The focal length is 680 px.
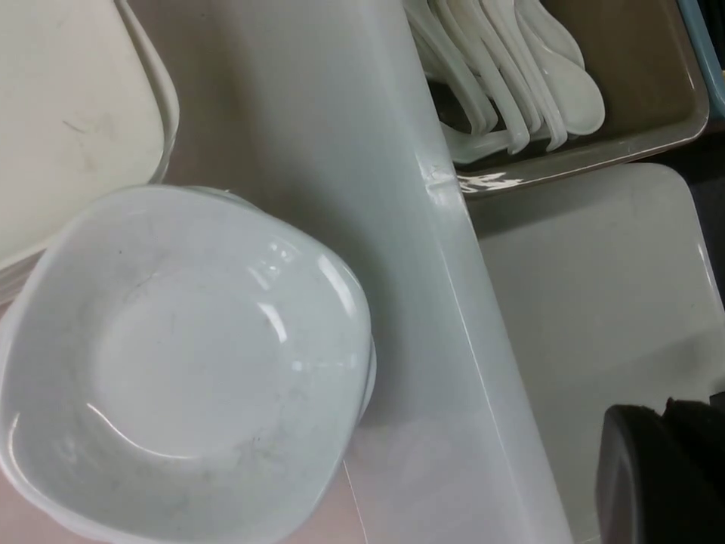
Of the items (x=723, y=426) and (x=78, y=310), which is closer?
(x=723, y=426)

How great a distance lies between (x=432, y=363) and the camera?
286mm

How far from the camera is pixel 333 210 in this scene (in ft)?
1.080

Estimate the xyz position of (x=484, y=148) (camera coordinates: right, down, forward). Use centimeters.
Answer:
(7.8, -7.9, 43.2)

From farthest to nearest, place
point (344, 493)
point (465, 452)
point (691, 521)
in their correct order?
1. point (344, 493)
2. point (465, 452)
3. point (691, 521)

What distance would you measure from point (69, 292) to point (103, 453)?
0.059m

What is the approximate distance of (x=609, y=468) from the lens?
11.0 centimetres

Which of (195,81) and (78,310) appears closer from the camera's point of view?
(78,310)

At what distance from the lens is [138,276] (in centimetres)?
27.1

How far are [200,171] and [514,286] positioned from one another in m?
0.210

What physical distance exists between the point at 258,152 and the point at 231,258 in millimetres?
120

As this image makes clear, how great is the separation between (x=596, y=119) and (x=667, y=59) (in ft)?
0.192

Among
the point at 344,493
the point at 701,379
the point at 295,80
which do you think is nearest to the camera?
the point at 295,80

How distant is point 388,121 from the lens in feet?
0.899

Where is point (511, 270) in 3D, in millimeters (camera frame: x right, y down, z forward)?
(99, -1, 448)

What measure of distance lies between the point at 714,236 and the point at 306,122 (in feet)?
1.213

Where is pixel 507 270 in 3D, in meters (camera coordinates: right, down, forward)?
(0.096, -0.001, 0.446)

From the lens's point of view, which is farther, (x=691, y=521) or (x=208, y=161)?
(x=208, y=161)

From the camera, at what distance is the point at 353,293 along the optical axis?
0.280 metres

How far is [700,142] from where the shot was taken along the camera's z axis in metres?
0.549

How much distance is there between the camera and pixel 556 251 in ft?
1.522

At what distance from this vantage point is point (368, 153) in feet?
0.953

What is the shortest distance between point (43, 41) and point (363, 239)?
157 mm
